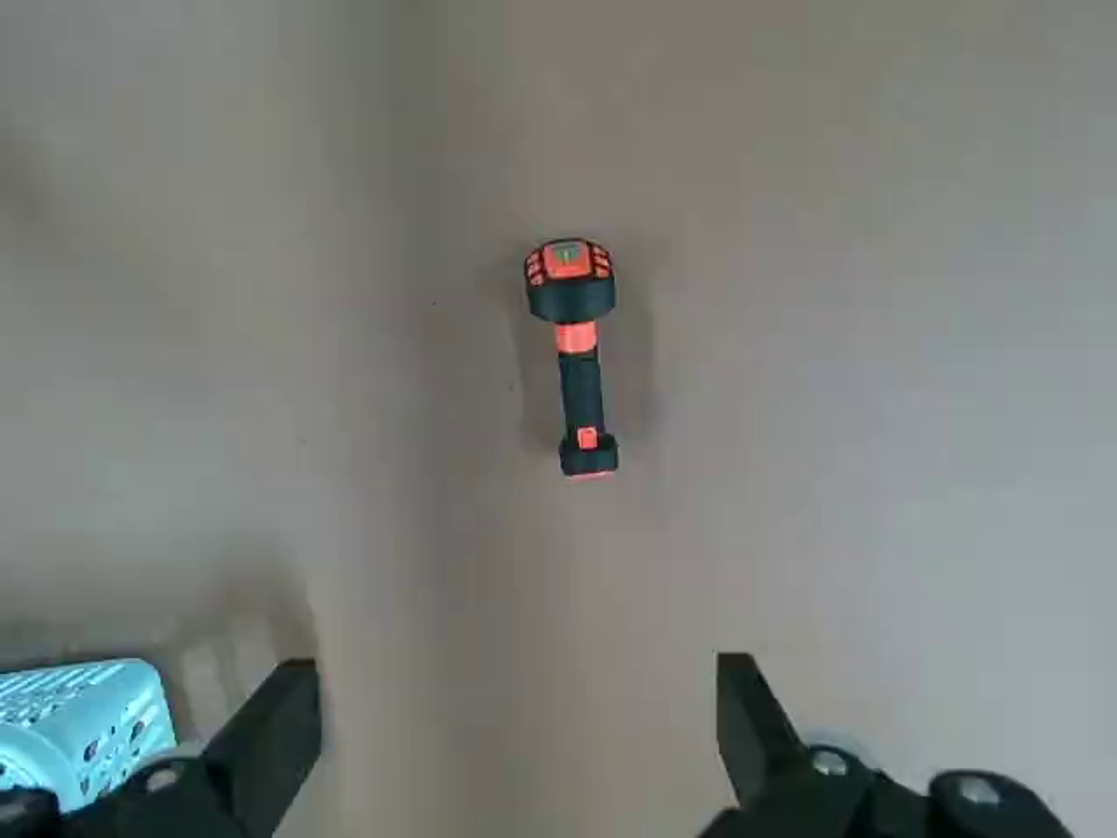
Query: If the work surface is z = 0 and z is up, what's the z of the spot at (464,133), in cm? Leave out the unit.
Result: 0.0
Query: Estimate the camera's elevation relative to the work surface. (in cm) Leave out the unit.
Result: 59.9
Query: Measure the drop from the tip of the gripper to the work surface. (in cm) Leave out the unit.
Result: 45.4
